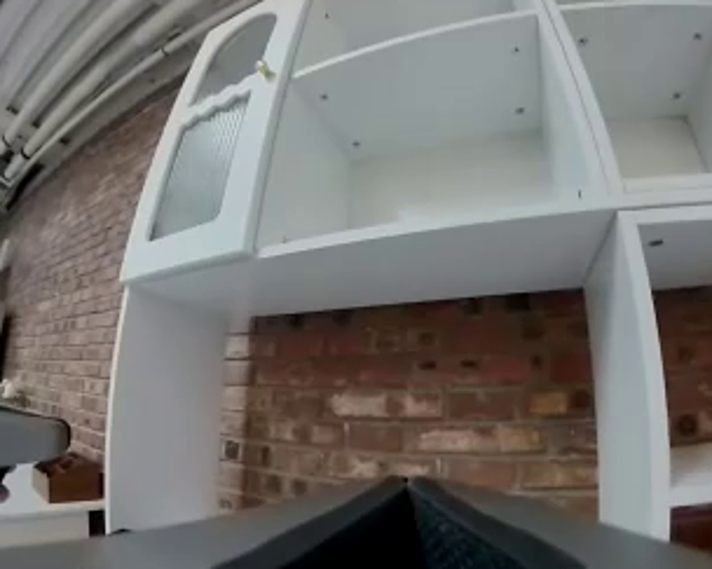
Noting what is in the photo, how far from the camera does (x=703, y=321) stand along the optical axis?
39.9cm

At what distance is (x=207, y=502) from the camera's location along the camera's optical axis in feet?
1.988

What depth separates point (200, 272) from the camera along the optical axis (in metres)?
0.488

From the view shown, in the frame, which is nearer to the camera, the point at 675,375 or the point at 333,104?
the point at 675,375

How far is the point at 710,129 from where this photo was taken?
1.221ft

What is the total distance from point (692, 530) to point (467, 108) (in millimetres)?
775

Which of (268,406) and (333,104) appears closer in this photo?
(333,104)

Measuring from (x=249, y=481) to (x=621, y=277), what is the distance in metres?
0.765

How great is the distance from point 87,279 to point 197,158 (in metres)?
1.128

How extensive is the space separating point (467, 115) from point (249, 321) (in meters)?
0.630

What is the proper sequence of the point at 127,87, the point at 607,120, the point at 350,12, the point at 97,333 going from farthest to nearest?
1. the point at 127,87
2. the point at 97,333
3. the point at 350,12
4. the point at 607,120

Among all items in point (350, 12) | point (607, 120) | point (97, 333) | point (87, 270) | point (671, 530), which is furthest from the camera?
point (87, 270)

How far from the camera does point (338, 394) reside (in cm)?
65.4

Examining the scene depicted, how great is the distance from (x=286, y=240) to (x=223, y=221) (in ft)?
0.289

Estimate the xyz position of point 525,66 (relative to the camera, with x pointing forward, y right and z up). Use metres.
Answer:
(0.452, 0.247, 0.337)

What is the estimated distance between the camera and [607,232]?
298 mm

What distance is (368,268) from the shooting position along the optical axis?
1.450 feet

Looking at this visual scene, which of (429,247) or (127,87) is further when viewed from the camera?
(127,87)

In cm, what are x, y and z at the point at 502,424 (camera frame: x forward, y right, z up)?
(50.7, 23.1, -22.6)

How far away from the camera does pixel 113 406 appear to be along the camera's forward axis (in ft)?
1.612

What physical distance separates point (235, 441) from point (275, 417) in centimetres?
12.7

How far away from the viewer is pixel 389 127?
0.617 meters

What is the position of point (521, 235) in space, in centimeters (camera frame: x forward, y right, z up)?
(33.3, 16.7, 5.2)
